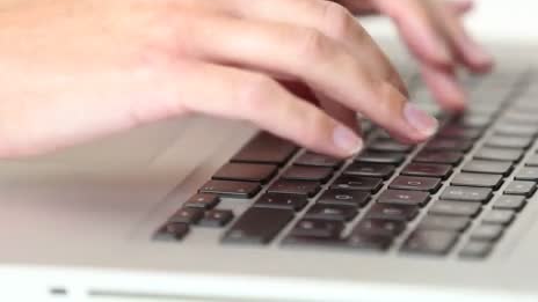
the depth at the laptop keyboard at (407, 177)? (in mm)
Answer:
~794 mm.
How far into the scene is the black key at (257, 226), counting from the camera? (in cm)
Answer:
~71.8 cm.
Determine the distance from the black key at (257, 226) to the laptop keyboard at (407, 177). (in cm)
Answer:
~9.6 cm.
